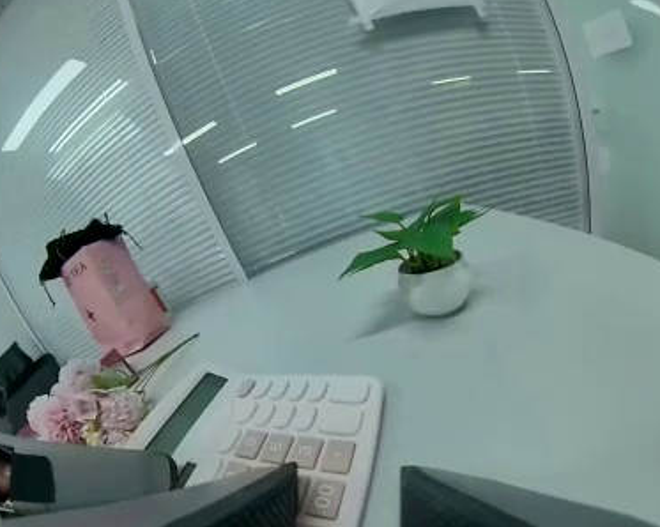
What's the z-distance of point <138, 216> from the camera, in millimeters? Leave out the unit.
737
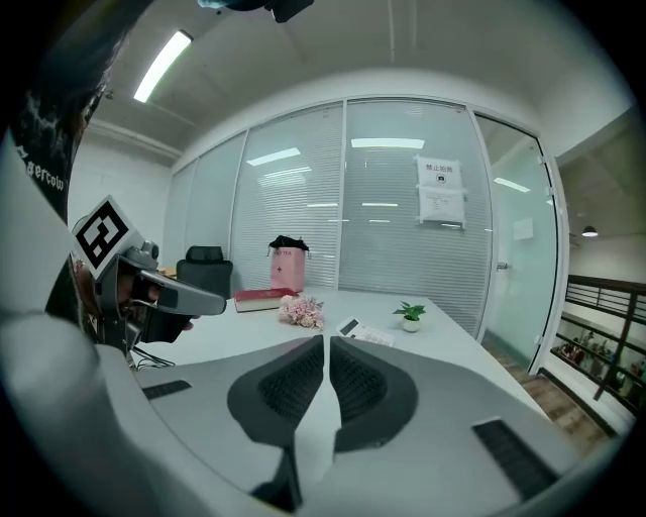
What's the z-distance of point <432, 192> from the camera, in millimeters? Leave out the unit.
866
